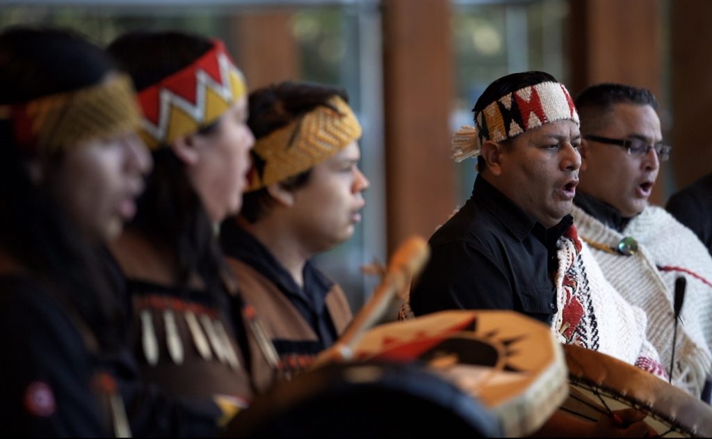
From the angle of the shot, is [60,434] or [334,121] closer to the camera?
[60,434]

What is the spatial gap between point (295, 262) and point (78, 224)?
5.14 ft

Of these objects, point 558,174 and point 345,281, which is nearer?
point 558,174

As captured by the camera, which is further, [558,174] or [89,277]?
[558,174]

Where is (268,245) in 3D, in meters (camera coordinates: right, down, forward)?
(-0.18, 0.05, 4.66)

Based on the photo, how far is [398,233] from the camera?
11.8 m

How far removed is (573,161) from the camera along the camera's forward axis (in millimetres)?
6137

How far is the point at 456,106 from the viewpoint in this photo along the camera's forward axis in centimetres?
1256

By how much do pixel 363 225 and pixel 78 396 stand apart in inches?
362

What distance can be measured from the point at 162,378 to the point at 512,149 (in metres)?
2.66

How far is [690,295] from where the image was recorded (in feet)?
24.1

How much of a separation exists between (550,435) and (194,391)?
2.67 feet

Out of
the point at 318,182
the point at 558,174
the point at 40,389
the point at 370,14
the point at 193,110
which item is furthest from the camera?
the point at 370,14

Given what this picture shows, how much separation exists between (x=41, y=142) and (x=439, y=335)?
37.3 inches

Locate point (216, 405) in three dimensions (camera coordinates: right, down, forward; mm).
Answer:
(-226, 300, 3646)

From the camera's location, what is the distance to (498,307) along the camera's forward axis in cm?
556

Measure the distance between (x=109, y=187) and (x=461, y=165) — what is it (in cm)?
986

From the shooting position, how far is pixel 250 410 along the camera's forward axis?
10.2ft

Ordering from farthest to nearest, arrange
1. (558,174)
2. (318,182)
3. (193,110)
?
1. (558,174)
2. (318,182)
3. (193,110)

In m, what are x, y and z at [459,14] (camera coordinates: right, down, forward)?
(0.60, -1.18, 13.05)

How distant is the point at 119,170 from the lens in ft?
10.5

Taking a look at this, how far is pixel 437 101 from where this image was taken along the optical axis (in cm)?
1179

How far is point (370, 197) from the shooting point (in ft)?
40.0
